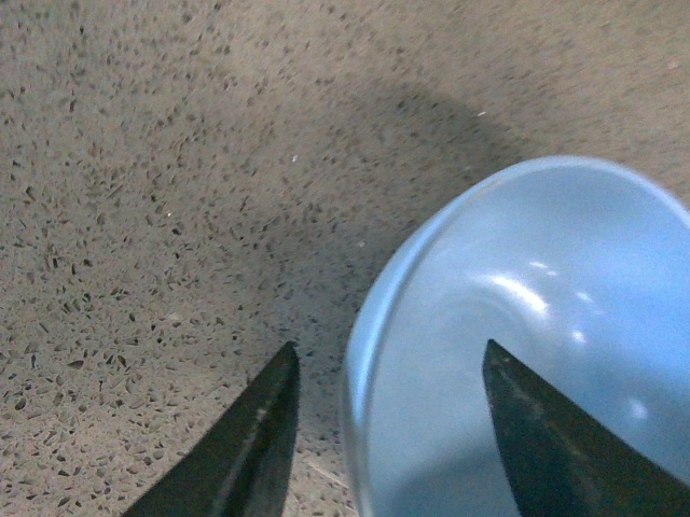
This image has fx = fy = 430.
The image puts the blue bowl at (539, 322) at a depth of 166 mm.
The z-distance from the camera to the point at (661, 329) is 148 mm.
As for the point at (467, 31) and the point at (153, 155), the farther away is the point at (467, 31).
In this photo, of the point at (284, 464) and the point at (436, 32), the one closer to the camera is the point at (284, 464).
The point at (153, 155) and the blue bowl at (539, 322) are 151 mm apart.
Seen from the camera, the point at (94, 176) lies at a depth of 131 mm.
